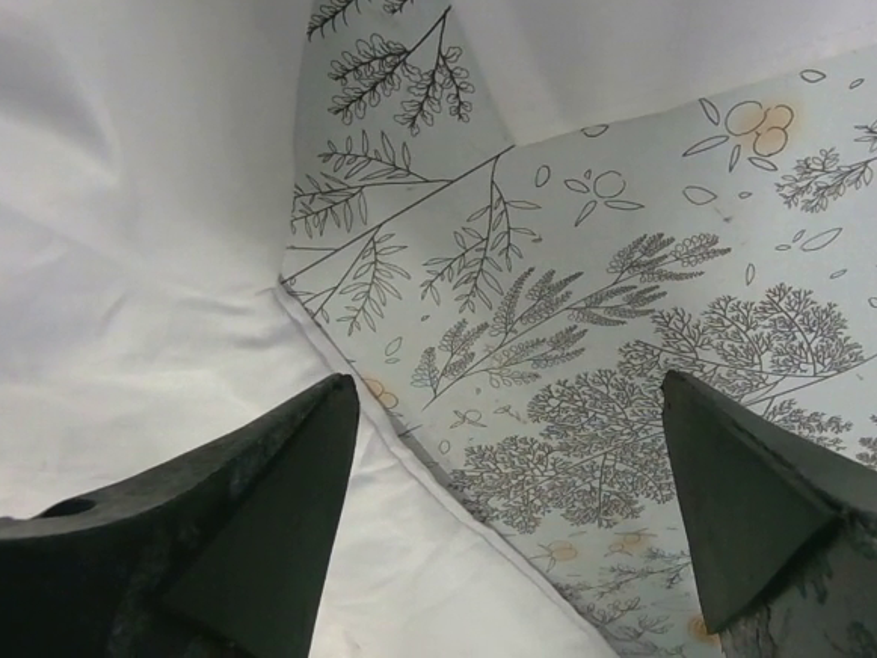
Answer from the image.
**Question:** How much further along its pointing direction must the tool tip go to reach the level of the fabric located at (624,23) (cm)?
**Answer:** 6.1 centimetres.

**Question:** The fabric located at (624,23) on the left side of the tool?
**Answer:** No.

